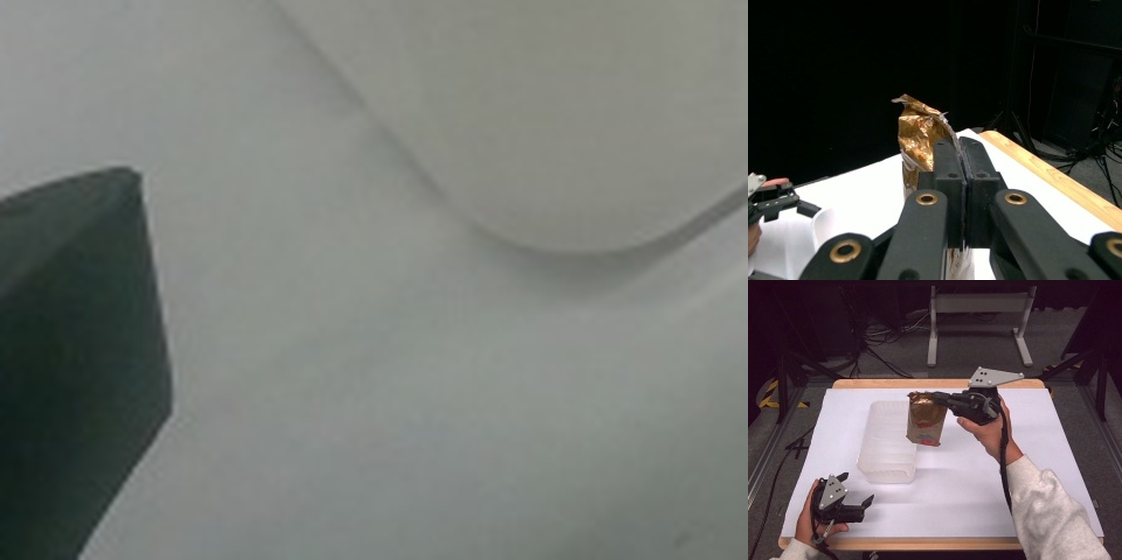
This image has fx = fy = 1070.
Q1. I'd like the distance from the camera to pixel <337, 22>. No need to be exact.
A1. Approx. 15 cm

Q2. Work out how far pixel <494, 277> is from the camera's viewpoint. No need to be exact.
A2. Approx. 15 cm

Q3. ok so pixel <666, 346> and pixel <134, 263>, which one is further away from the camera in this shot
A3. Pixel <666, 346>

Q4. Pixel <134, 237> or pixel <529, 532>, farther from camera?
A4. Pixel <529, 532>

